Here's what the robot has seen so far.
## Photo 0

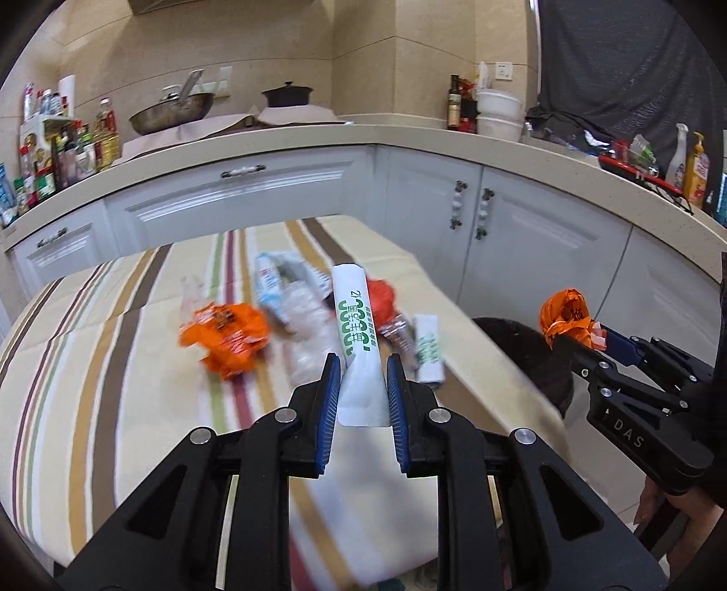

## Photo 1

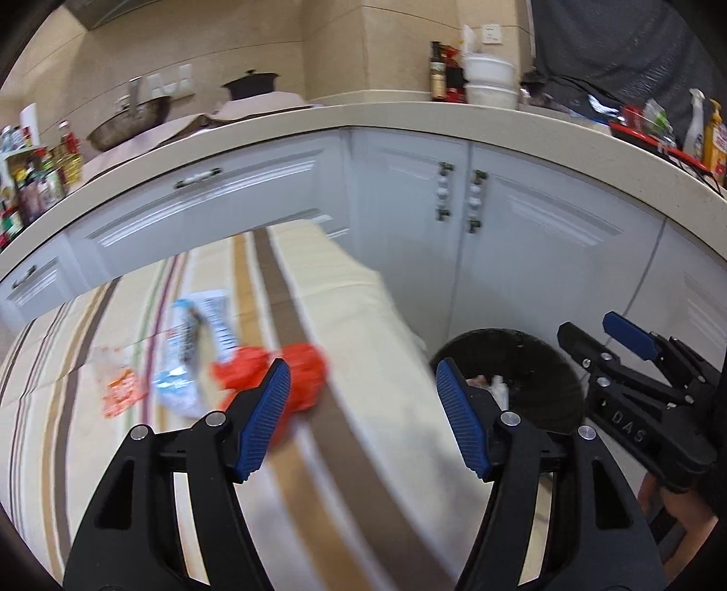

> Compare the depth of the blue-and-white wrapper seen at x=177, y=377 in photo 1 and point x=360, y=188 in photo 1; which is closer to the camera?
Measured from the camera, the closer of the blue-and-white wrapper seen at x=177, y=377 in photo 1 and point x=360, y=188 in photo 1 is the blue-and-white wrapper seen at x=177, y=377 in photo 1.
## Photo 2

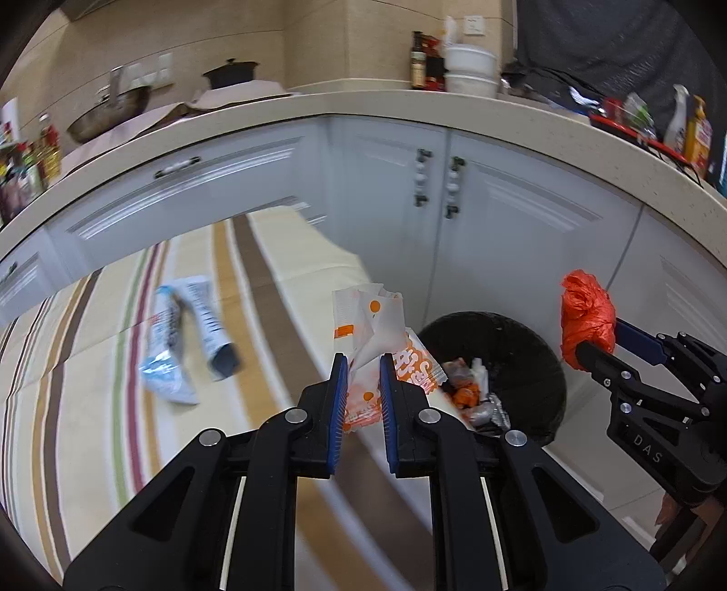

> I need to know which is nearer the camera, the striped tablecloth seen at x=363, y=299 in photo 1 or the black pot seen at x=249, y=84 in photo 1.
Between the striped tablecloth seen at x=363, y=299 in photo 1 and the black pot seen at x=249, y=84 in photo 1, the one more in the foreground is the striped tablecloth.
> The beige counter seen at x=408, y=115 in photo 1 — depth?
Seen from the camera, the beige counter seen at x=408, y=115 in photo 1 lies at a depth of 18.0 inches.
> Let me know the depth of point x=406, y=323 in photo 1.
The camera's distance to point x=406, y=323 in photo 1 comes out to 33.3 inches.
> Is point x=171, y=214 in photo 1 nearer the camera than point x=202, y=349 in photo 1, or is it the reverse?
Comparing how far point x=171, y=214 in photo 1 and point x=202, y=349 in photo 1 are from the camera, the nearer is point x=202, y=349 in photo 1.
